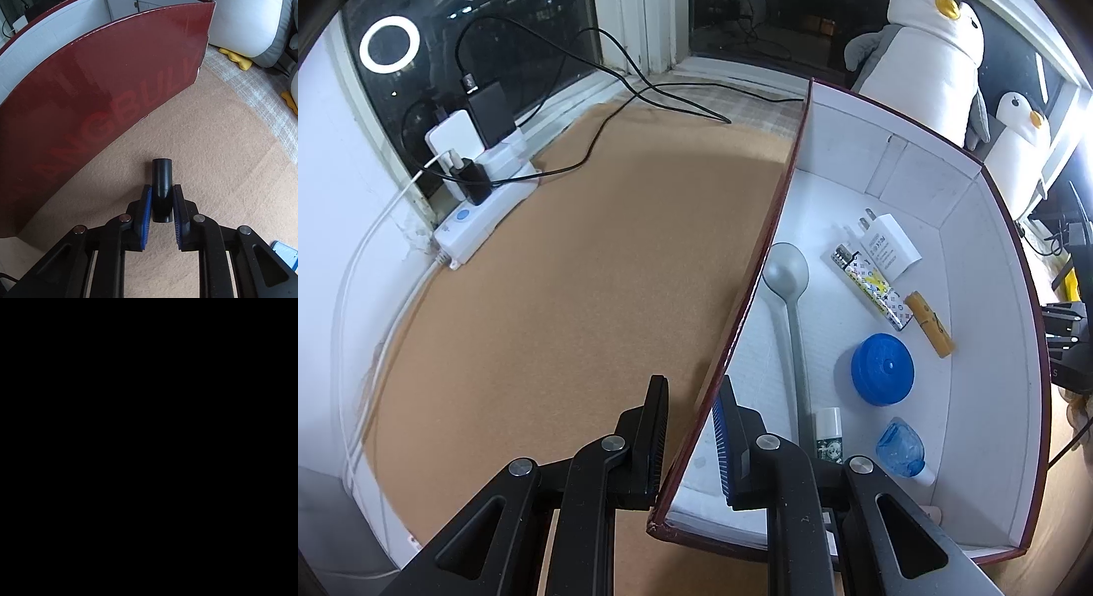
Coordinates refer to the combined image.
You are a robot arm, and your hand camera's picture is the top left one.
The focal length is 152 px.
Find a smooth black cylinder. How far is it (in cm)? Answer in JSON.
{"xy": [161, 188], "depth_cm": 11.1}
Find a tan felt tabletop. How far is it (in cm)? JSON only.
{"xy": [210, 164], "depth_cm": 13.5}
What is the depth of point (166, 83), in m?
0.12
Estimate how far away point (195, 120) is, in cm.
14.8
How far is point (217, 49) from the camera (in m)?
0.19
